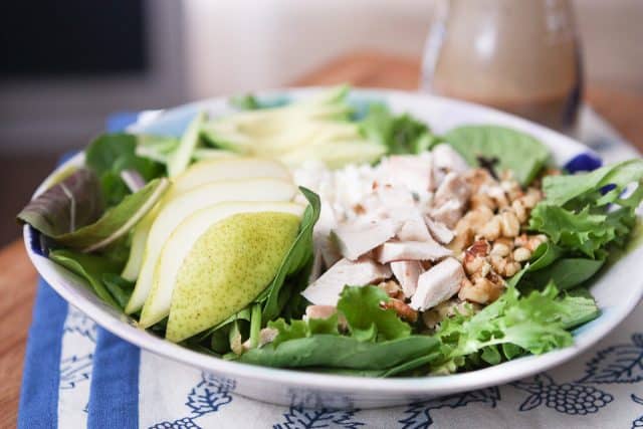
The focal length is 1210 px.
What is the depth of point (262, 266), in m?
0.429
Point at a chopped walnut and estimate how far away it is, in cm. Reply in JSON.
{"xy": [480, 290], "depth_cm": 42.1}
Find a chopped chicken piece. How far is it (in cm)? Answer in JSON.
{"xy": [343, 278], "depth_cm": 42.5}
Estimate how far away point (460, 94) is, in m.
0.597
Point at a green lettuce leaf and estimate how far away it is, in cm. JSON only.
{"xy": [509, 328], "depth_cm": 39.3}
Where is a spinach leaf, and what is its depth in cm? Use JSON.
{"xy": [341, 352], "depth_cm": 39.1}
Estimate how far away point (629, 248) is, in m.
0.450
